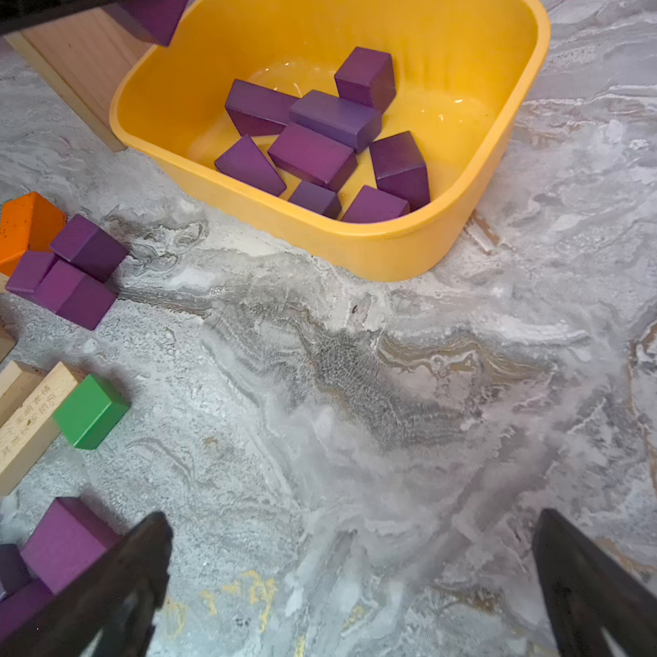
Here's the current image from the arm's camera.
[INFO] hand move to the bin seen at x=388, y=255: 1.9cm right; 3.6cm up; 10.8cm forward
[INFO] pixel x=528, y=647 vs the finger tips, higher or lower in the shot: lower
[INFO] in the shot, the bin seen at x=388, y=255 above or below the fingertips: above
